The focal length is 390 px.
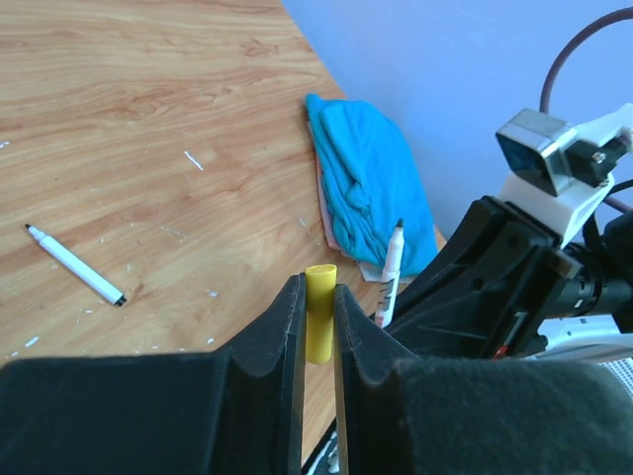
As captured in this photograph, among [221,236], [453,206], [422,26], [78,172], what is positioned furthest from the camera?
[453,206]

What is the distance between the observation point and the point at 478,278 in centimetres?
23.5

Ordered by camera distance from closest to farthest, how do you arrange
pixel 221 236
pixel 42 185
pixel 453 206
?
pixel 42 185
pixel 221 236
pixel 453 206

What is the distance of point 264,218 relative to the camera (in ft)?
1.42

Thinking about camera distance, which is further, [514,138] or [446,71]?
[446,71]

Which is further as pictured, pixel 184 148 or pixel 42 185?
pixel 184 148

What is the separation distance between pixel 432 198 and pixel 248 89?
16.05 inches

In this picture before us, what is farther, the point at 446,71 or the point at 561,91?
the point at 446,71

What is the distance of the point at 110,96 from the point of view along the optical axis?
1.203ft

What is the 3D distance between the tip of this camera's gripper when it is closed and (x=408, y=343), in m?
0.13

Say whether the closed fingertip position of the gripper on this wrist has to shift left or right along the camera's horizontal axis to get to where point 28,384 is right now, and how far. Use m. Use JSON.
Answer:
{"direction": "left", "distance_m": 0.025}

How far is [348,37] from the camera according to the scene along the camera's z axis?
2.301 ft

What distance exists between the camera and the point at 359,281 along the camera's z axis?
0.49m

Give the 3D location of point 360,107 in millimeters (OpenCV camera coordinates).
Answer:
(59, -207, 597)

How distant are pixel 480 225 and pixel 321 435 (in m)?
0.25

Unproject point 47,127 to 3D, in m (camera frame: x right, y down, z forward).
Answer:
(-0.227, -0.094, 0.315)

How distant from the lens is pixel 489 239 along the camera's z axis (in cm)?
24.9

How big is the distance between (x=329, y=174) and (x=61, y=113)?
0.973 ft

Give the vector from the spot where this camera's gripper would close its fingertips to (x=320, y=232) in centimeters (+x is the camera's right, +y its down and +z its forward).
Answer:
(-0.1, -3.0, 33.6)

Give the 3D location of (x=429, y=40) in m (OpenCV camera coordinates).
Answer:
(0.179, -0.335, 0.639)

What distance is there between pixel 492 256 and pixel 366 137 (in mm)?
386

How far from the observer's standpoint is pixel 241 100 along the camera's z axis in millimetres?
493

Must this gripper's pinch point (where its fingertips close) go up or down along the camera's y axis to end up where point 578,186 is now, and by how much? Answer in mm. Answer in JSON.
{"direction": "up", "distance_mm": 50}

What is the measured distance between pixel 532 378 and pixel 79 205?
0.35m

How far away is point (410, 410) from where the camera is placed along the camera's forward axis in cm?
3.2

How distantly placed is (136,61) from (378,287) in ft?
1.27

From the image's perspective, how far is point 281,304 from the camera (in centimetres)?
11.5
